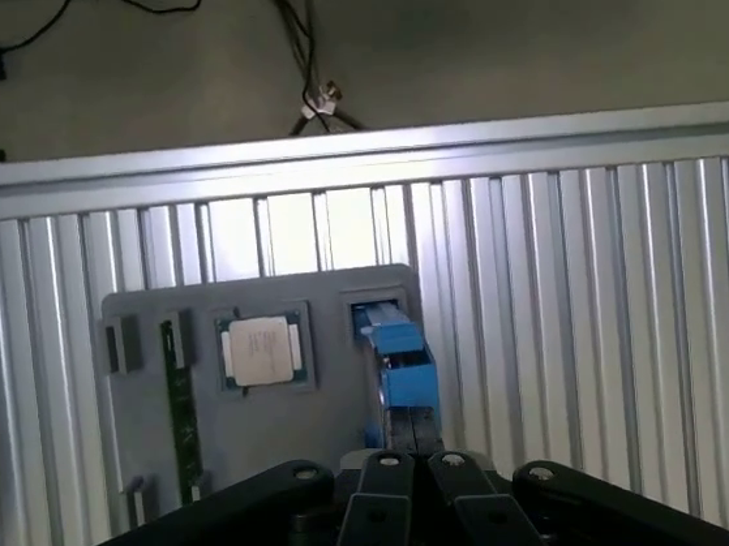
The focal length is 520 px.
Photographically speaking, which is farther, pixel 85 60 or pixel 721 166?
pixel 85 60

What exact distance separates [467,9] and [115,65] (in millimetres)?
810

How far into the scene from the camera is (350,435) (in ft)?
1.121

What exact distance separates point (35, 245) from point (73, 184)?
0.157 ft

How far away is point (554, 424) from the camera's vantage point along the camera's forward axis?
34.7 centimetres

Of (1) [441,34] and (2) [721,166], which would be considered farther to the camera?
(1) [441,34]

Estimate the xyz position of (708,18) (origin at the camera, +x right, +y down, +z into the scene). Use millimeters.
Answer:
(803, -593, 1165)

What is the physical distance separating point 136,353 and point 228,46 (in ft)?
3.331

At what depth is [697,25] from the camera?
1164 mm

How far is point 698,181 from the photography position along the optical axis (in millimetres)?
346

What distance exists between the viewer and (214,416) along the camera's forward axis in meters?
0.341

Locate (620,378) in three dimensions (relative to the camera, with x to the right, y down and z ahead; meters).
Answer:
(0.174, 0.072, 0.346)

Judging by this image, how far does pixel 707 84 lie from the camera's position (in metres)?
1.165

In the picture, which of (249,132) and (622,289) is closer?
(622,289)

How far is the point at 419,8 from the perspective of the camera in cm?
114.8

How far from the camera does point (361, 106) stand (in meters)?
1.151

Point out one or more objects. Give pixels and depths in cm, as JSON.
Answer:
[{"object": "memory stick", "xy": [179, 404], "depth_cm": 32.4}, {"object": "disk", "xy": [398, 368], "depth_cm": 18.6}, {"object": "square CPU chip", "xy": [264, 349], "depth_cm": 32.5}]

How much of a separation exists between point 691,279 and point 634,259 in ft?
0.140
